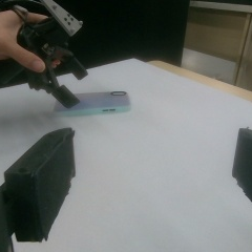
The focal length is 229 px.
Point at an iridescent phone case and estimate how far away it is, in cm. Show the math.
Pixel: (95, 103)
Edges: (54, 106), (130, 100)
Apparent size = sqrt((130 - 54)^2 + (106 - 100)^2) = 76 px
Actual size: about 14.9 cm
Depth = focal length * actual size / apparent size = 229 * 14.9 / 76 = 44.9 cm
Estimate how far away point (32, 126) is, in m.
0.390
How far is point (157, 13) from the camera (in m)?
1.467
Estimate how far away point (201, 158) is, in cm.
31.5
